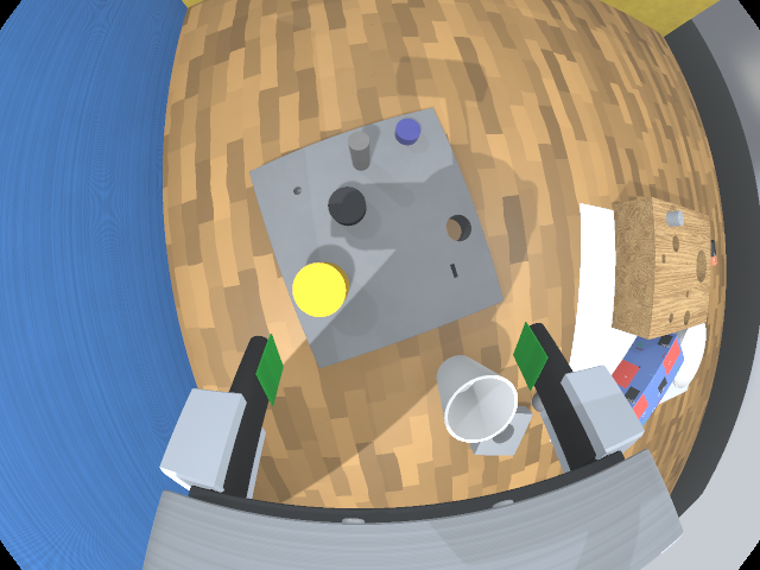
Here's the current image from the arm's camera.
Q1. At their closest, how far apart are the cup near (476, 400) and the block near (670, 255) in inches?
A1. 8.4 in

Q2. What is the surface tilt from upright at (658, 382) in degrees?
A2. 89 deg

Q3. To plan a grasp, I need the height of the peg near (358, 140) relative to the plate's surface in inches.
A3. 2.1 in

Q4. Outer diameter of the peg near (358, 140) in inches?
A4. 0.7 in

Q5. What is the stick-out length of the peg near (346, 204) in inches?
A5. 0.7 in

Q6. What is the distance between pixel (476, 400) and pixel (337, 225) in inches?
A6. 9.3 in

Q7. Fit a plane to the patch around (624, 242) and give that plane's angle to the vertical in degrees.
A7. 0 deg

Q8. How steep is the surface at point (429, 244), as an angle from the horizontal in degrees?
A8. 0 deg

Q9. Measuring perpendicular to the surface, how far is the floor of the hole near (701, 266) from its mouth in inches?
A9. 0.8 in

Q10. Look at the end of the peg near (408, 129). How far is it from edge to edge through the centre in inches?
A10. 0.9 in

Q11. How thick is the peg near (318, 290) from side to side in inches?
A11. 1.8 in

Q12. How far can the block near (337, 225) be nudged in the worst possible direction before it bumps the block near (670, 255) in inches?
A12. 8.2 in

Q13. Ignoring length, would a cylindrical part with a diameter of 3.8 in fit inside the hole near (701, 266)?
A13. no

